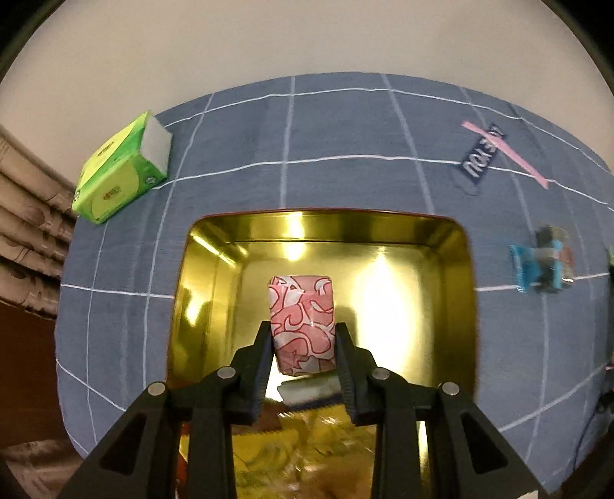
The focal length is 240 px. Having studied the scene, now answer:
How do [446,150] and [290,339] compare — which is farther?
[446,150]

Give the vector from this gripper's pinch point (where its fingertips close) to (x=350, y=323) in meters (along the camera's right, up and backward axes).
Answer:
(0.033, -0.005, -0.025)

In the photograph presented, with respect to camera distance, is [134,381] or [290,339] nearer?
[290,339]

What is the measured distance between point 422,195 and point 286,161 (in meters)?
0.13

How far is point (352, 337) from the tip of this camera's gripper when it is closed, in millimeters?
43

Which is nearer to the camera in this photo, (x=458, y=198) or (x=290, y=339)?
(x=290, y=339)

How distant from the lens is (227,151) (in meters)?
0.22

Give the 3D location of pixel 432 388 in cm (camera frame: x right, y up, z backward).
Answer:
(4.7, -4.5, -6.8)

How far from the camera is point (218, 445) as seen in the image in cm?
4.4

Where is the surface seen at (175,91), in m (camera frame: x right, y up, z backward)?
(-0.204, 0.279, -0.261)

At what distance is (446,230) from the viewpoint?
4.95 inches

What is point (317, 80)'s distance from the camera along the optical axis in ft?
0.80

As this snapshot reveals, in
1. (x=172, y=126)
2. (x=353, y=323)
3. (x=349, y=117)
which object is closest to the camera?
(x=353, y=323)

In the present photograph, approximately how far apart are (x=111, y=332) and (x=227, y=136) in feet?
0.83

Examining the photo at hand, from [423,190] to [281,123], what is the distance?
0.533ft

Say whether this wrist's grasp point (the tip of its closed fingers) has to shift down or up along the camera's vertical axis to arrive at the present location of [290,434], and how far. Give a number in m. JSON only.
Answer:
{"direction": "down", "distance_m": 0.064}

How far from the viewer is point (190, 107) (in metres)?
0.27

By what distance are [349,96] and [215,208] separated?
20.2 centimetres

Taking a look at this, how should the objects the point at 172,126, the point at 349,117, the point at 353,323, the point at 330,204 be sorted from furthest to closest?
1. the point at 172,126
2. the point at 349,117
3. the point at 330,204
4. the point at 353,323

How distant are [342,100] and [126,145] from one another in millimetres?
251

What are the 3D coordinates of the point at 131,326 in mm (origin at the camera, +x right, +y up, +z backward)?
(-169, -61, -181)

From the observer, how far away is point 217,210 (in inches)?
7.90

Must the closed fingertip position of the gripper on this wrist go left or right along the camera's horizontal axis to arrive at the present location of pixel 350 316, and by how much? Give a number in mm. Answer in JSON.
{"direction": "right", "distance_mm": 33}

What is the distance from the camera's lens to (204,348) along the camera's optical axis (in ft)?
0.51

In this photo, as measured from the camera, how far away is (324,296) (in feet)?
0.37

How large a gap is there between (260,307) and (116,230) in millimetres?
221

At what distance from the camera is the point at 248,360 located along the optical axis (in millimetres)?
86
